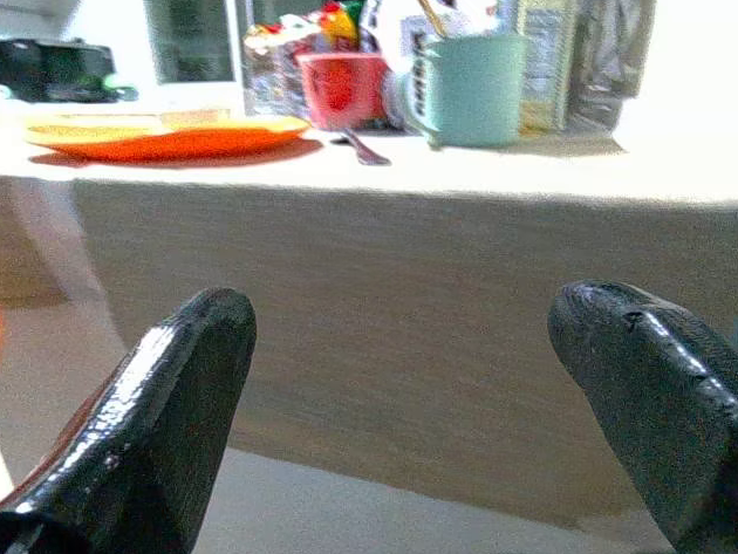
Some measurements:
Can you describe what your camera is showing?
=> Two dark gripper fingers are spread in front of the edge of a table, on which there are an orange plate, a spoon, a red container, a pale green mug and some other clutter.
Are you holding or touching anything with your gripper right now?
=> No, the gripper's fingers are open with nothing between them.
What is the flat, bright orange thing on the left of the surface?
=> It looks like an orange plate.
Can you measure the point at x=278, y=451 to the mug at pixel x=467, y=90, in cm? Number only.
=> 28.5
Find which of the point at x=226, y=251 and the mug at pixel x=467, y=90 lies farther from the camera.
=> mug at pixel x=467, y=90
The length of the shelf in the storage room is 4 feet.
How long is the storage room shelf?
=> 4 feet.
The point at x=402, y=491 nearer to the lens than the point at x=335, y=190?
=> No
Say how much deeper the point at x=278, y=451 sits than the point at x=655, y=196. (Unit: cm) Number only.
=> 12.6
